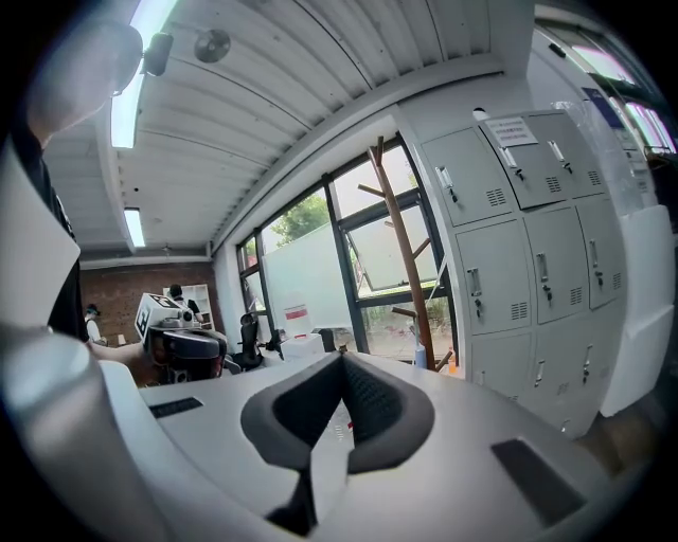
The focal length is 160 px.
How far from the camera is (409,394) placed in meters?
0.055

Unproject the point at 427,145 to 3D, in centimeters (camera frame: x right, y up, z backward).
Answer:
(40.9, 60.2, -58.1)

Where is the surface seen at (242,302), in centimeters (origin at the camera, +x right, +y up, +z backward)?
(-216.2, -64.0, -317.1)

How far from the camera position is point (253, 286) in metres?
3.080

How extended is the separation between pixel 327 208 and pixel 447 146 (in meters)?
1.428

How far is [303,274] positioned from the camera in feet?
7.102

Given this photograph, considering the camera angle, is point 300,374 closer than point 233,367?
Yes

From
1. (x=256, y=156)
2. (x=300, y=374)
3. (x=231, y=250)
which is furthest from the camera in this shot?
(x=231, y=250)

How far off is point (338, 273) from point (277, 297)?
52.29 inches

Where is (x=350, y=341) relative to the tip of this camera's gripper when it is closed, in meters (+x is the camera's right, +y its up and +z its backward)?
(0.124, -0.772, -1.737)

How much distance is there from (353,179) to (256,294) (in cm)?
275.6

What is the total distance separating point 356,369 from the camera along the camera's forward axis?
0.088 meters

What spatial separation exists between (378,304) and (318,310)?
829 mm

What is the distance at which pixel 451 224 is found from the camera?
57.0 cm

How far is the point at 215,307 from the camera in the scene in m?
3.496

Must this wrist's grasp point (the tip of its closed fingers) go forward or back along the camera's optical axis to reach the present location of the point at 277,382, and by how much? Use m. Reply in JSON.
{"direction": "back", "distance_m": 0.044}

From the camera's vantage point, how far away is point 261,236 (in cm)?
280.5

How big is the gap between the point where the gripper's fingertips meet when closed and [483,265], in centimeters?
70.5

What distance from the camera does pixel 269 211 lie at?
2380 mm

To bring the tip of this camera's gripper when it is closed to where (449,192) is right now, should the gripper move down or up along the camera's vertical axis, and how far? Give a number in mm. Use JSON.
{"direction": "up", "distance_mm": 397}

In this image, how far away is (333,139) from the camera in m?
1.406

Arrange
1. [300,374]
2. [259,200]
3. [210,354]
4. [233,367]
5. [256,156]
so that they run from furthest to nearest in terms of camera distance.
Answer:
1. [259,200]
2. [256,156]
3. [233,367]
4. [210,354]
5. [300,374]

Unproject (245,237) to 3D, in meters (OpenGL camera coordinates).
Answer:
(-2.059, 0.770, -3.126)

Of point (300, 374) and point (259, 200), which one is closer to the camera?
point (300, 374)

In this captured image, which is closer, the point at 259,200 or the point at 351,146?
the point at 351,146

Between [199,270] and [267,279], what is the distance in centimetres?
246.2

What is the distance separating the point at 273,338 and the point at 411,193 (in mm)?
2894
